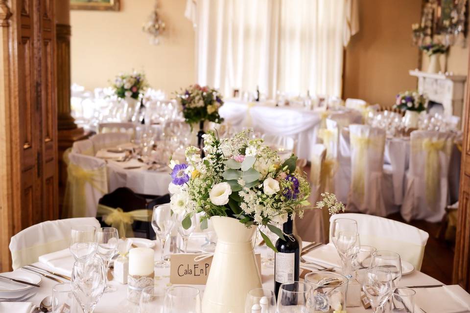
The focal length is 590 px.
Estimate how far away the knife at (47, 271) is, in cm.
217.6
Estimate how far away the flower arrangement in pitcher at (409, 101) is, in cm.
674.6
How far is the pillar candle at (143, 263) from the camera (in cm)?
196.6
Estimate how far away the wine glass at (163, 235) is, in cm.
227.0
